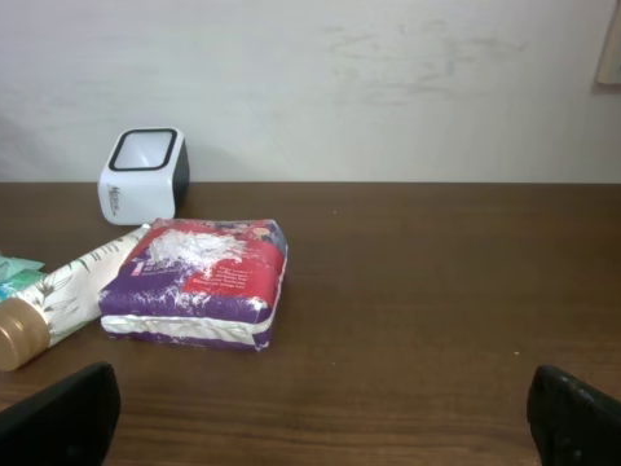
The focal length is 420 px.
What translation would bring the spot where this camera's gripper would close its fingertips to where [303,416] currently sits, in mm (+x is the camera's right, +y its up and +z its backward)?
(-7, -89, -189)

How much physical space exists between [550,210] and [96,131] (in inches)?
25.32

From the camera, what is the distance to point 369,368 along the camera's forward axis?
318mm

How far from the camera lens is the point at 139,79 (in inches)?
22.74

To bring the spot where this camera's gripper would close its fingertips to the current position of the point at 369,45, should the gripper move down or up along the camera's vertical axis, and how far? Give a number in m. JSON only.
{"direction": "up", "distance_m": 0.275}

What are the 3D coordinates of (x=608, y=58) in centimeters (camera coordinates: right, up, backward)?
(37.3, 21.8, -50.9)

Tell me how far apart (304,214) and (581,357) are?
0.336m

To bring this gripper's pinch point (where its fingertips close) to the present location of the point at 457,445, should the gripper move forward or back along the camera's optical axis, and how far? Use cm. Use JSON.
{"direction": "forward", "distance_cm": 16.7}

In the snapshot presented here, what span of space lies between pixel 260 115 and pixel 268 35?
0.105 m

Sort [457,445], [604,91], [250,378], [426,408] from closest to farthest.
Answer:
[457,445], [426,408], [250,378], [604,91]

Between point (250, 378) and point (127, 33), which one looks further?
point (127, 33)

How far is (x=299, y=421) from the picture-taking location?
0.281 meters

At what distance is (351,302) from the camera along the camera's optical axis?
386mm

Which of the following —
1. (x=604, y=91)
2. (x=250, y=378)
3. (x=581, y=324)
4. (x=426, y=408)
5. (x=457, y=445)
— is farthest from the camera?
(x=604, y=91)

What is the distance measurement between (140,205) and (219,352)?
0.833ft

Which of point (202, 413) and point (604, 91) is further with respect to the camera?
point (604, 91)

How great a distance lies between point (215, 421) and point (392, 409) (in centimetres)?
12.0

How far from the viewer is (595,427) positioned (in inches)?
2.80

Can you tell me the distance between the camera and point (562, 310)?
1.208 feet

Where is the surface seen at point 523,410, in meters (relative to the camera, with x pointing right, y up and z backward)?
(0.145, -0.121, -0.281)

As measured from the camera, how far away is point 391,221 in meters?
0.520

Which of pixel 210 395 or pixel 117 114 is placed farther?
pixel 117 114

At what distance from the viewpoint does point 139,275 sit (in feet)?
1.105

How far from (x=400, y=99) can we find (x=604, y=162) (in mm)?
312

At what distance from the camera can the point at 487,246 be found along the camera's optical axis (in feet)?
1.517

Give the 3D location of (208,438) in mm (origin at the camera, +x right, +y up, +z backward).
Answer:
(-66, -133, -273)

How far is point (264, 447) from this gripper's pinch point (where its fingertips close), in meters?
0.201
